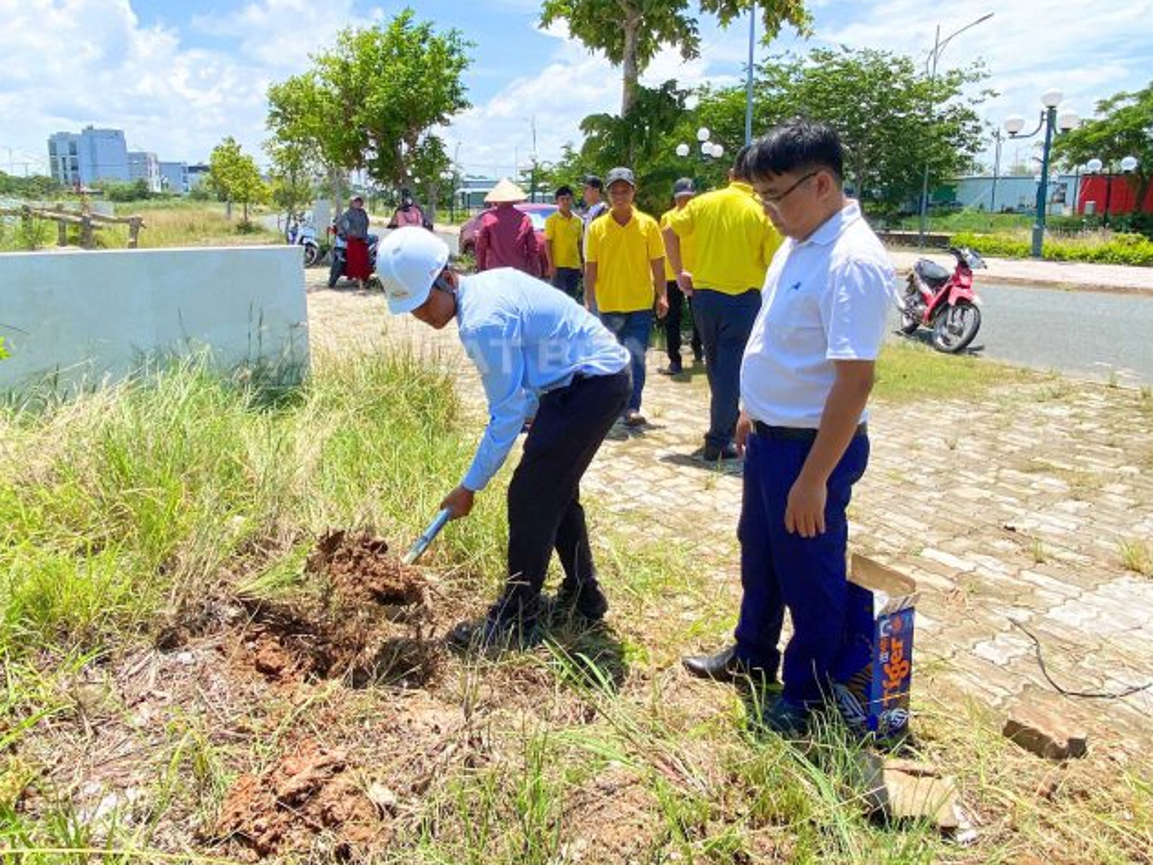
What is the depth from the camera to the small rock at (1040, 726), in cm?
230.1
